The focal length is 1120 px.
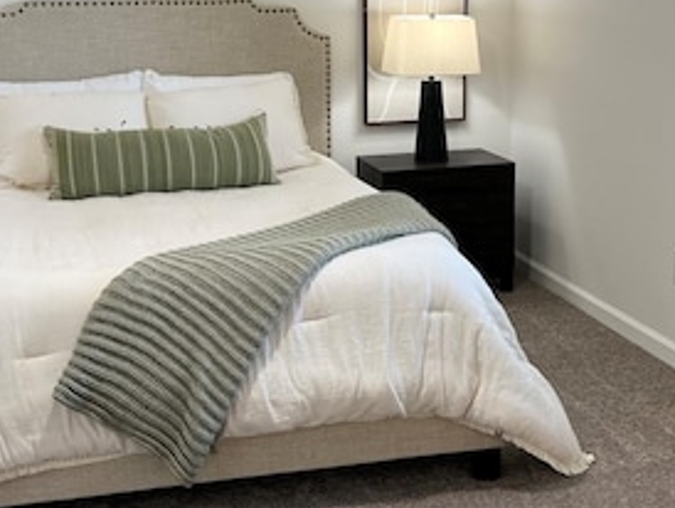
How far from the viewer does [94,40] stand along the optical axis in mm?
4636

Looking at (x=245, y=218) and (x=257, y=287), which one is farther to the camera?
(x=245, y=218)

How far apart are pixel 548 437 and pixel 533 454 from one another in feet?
0.30

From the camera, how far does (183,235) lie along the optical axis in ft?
11.4

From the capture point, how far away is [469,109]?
520cm

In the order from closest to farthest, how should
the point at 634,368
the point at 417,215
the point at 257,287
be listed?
the point at 257,287
the point at 417,215
the point at 634,368

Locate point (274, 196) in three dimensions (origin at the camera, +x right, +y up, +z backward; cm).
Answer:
(-23, 21, -400)

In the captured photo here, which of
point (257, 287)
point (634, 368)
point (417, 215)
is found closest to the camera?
point (257, 287)

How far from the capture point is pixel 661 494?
10.2ft

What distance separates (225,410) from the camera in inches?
112

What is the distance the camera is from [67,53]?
15.1 ft

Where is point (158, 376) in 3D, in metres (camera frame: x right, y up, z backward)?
(-0.45, -0.30, -2.82)

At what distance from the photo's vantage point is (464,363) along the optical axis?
306cm

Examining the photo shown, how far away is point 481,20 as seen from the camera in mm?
5138

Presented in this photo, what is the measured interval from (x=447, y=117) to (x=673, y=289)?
1.52 meters

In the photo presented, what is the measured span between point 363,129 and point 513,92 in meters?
0.76

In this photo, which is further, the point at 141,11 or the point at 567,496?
the point at 141,11

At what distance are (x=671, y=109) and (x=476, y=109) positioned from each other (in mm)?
1372

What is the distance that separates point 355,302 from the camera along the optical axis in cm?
298

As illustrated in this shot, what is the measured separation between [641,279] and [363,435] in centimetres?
165

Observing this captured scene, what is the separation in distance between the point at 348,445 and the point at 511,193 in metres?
2.00

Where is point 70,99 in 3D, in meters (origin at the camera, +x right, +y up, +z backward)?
(-1.04, 0.60, -4.32)

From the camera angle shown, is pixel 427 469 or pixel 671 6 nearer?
pixel 427 469
